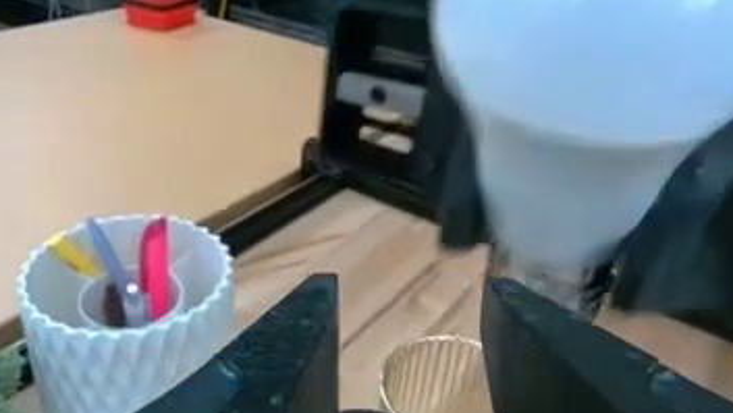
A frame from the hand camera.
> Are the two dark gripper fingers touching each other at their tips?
No, there is a gap between their tips.
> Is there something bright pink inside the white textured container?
Yes, a bright pink item is sticking up inside it.
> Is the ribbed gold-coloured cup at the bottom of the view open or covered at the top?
It is open at the top.
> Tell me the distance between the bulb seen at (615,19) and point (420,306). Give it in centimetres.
Around 48.1 cm, point to point.
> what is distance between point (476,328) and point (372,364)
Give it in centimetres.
~10.0 cm
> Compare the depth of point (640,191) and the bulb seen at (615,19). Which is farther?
Point (640,191).
